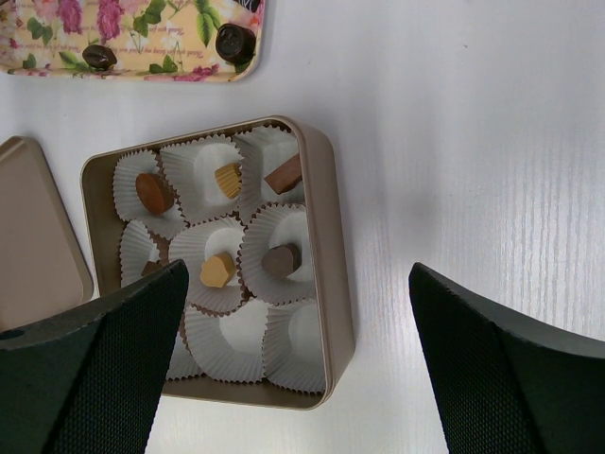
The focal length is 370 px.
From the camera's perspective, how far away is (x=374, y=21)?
24.4cm

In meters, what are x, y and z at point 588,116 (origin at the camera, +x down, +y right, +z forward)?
(-0.062, 0.162, 0.209)

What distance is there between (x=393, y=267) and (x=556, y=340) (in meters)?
0.19

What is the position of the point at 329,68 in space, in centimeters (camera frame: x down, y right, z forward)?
(-11.0, 1.8, 25.9)

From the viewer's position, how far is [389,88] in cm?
24.6

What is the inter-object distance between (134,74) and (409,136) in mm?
230

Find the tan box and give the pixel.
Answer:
(325, 237)

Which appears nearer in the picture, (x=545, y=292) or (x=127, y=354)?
(x=127, y=354)

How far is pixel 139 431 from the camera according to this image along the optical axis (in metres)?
0.11

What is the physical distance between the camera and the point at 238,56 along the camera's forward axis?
0.879 ft

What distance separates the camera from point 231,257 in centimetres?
29.9

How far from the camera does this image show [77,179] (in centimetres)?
35.9

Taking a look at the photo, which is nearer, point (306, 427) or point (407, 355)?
point (407, 355)

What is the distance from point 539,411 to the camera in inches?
2.69

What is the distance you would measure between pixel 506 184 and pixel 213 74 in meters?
0.23

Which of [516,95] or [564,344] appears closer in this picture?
[564,344]

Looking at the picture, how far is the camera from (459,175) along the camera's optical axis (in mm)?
237

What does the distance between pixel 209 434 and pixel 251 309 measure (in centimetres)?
13.6
